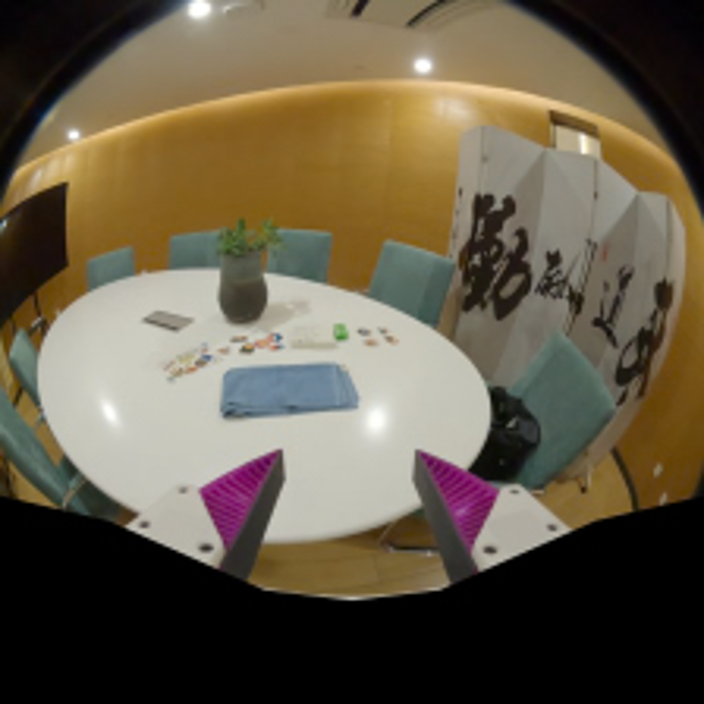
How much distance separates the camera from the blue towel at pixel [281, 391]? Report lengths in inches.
27.8
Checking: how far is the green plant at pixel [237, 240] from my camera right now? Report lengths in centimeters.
84.5
